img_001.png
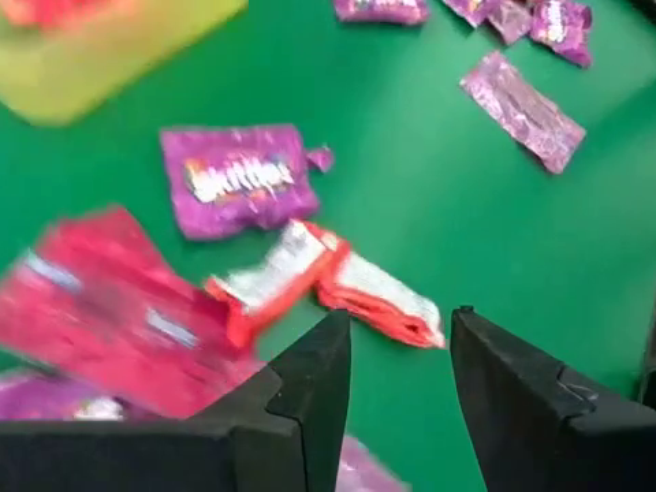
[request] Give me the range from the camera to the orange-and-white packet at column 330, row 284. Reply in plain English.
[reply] Roughly 25.3cm from the viewpoint.
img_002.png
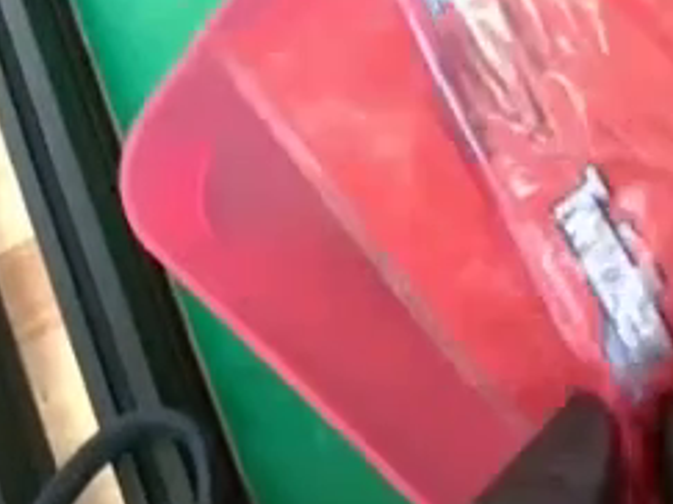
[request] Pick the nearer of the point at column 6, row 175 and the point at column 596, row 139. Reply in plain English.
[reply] The point at column 596, row 139.
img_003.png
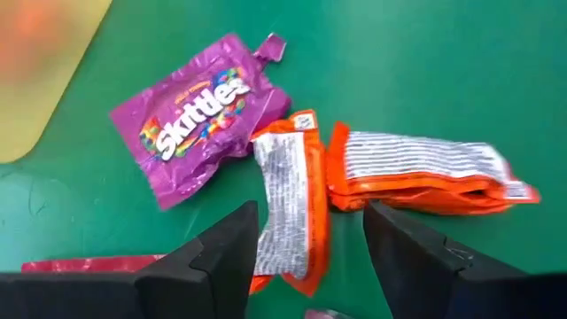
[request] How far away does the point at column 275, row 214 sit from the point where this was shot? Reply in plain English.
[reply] It's roughly 11.9cm from the lens.
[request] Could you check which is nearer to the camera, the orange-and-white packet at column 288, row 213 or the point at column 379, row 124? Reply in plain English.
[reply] the orange-and-white packet at column 288, row 213
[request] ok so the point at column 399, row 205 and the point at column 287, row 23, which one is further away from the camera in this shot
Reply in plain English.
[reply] That's the point at column 287, row 23.
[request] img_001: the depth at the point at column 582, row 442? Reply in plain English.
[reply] The camera is 5.1cm from the point at column 582, row 442.
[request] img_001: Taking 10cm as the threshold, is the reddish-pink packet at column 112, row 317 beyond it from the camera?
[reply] Yes
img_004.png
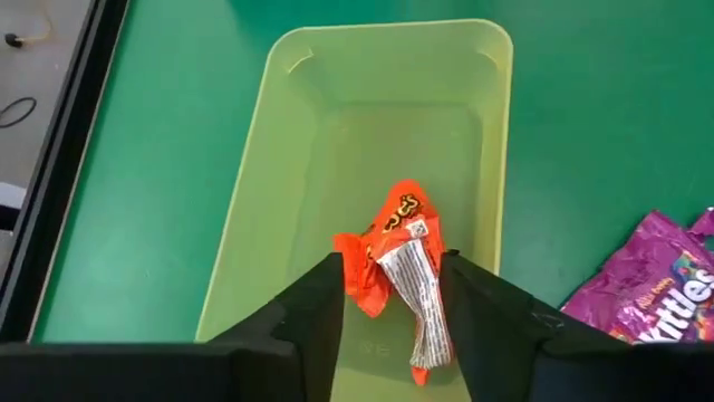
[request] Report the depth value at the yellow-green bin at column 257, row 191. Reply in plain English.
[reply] About 19.1cm from the camera.
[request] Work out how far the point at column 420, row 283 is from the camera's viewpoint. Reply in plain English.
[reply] 17.7cm.
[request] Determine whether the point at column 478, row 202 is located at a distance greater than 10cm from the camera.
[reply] Yes
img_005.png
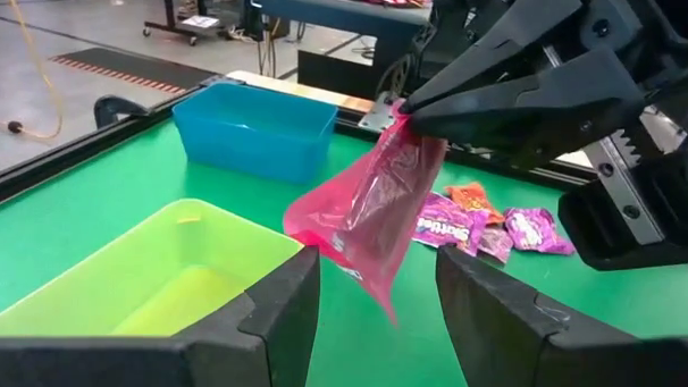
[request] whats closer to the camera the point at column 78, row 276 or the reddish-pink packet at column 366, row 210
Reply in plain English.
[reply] It looks like the reddish-pink packet at column 366, row 210 is nearer.
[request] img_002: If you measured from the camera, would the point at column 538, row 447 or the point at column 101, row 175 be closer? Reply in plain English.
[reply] The point at column 538, row 447 is closest.
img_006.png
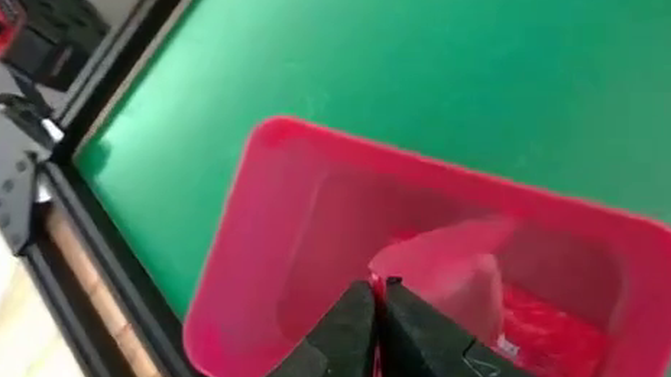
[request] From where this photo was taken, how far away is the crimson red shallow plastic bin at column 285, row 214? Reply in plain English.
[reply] Somewhere near 25.0cm.
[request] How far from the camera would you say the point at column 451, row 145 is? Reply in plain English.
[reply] I'd say 25.3cm.
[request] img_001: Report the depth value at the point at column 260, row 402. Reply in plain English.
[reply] About 6.3cm.
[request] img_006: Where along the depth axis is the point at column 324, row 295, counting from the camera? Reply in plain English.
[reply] I'd say 25.2cm.
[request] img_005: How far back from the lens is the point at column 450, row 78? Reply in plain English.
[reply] Depth: 13.2cm.
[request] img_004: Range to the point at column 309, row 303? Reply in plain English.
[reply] The point at column 309, row 303 sits about 7.3cm away.
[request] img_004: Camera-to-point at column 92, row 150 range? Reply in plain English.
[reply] It's roughly 30.4cm from the lens.
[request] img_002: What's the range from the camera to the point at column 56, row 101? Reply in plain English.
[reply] Somewhere near 26.5cm.
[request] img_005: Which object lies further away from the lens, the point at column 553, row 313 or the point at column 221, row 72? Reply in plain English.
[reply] The point at column 221, row 72 is the more distant one.
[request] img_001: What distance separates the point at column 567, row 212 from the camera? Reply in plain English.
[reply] Roughly 34.0cm.
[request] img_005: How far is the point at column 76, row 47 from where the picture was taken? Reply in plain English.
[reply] It's roughly 326.9cm from the lens.
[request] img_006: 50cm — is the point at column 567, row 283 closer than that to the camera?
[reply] Yes
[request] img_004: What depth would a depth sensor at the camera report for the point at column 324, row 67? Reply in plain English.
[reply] That's 21.7cm.
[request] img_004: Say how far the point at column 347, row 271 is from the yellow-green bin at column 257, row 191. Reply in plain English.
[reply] Around 6.4cm, point to point.
